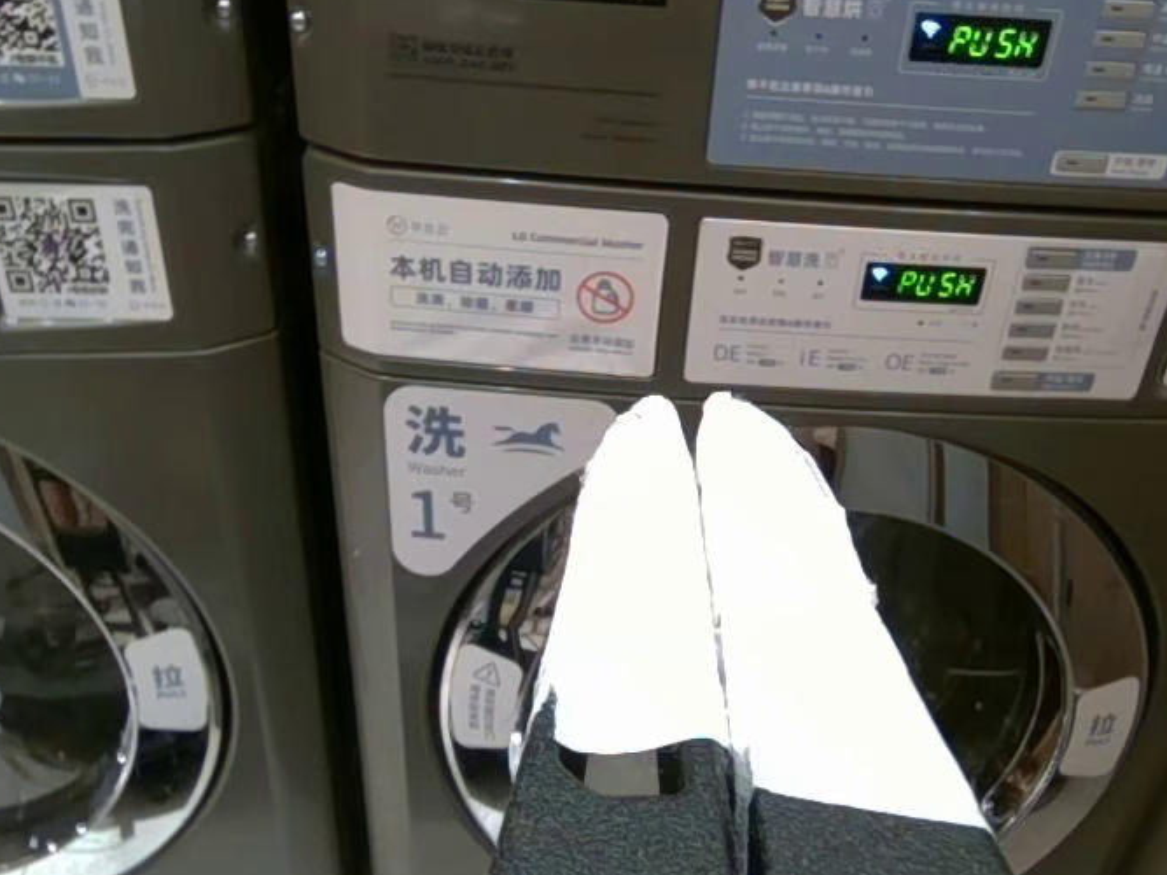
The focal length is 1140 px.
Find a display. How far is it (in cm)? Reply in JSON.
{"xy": [954, 37], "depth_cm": 55.0}
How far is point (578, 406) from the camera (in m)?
0.68
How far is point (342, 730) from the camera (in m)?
0.95
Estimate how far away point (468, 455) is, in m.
0.70
